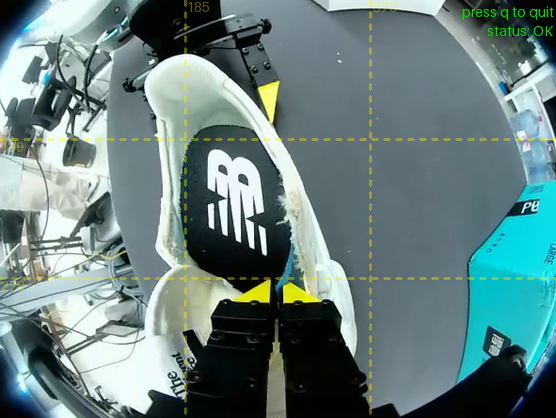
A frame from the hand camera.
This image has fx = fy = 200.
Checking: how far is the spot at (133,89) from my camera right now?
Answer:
about 12.9 cm
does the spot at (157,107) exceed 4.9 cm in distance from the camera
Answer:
yes
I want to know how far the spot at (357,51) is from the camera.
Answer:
about 18.2 cm
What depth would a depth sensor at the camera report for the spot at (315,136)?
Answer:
about 18.6 cm
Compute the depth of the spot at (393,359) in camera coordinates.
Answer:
about 16.8 cm
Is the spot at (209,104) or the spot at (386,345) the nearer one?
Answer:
the spot at (209,104)
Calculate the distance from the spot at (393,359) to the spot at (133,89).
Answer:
about 42.6 cm
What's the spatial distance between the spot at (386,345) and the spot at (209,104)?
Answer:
about 30.2 cm
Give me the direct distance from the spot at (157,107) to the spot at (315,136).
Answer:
about 14.4 cm
